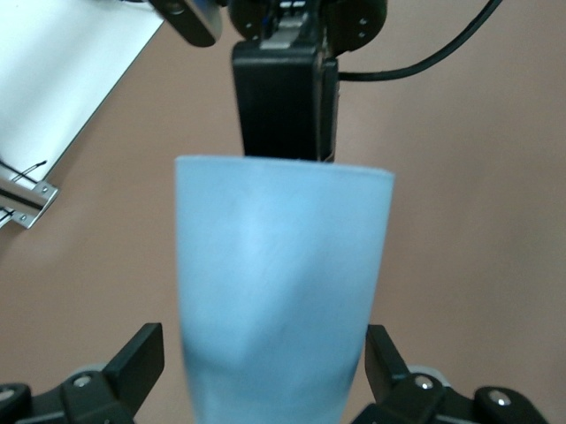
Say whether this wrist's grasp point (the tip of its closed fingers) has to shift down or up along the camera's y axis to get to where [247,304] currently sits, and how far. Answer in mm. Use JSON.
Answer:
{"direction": "up", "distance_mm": 33}

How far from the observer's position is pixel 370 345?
0.459ft

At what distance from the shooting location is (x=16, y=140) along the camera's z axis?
2.013ft

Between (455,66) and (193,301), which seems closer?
(193,301)

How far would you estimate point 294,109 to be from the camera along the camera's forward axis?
141mm

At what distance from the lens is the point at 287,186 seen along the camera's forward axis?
0.106 m

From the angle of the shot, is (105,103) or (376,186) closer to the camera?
(376,186)

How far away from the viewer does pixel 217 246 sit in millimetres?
113

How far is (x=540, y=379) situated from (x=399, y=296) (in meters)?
0.242

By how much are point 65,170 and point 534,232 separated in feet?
2.731

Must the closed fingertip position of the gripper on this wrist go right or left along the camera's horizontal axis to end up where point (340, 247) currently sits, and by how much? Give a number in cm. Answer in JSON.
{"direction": "right", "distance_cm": 2.9}

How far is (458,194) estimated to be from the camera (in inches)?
23.59

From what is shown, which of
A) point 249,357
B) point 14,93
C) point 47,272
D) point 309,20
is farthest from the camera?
point 14,93

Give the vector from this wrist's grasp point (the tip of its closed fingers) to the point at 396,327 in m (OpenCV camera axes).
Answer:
(0.187, 0.115, 0.379)

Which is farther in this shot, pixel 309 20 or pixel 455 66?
pixel 455 66

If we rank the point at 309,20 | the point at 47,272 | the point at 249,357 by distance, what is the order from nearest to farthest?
the point at 249,357 → the point at 309,20 → the point at 47,272

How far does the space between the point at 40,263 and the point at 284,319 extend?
61.5cm

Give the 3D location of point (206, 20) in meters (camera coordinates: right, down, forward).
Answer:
(-0.042, -0.103, 0.180)

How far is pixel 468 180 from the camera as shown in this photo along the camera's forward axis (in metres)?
0.606

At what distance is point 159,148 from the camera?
2.042 feet

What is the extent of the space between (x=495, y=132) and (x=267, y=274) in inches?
26.57

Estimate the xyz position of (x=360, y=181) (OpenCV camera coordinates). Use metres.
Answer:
(0.025, -0.011, 0.113)

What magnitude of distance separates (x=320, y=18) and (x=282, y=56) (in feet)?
0.118

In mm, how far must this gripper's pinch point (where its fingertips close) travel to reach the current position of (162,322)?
439

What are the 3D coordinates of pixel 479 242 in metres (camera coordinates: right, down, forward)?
(0.329, 0.045, 0.577)

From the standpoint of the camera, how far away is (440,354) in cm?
53.2

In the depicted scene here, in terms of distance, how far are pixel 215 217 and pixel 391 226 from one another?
1.695 feet
